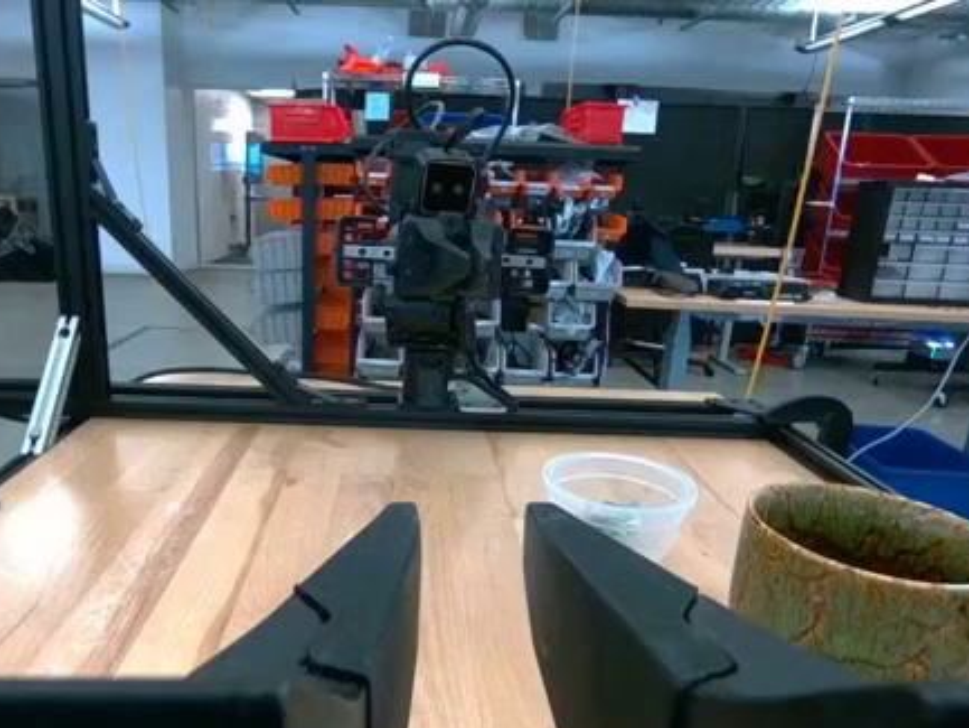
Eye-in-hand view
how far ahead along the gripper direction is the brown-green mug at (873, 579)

13.6 centimetres

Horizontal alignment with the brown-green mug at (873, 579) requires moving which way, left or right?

right

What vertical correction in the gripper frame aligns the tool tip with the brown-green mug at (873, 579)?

down by 10.0 centimetres

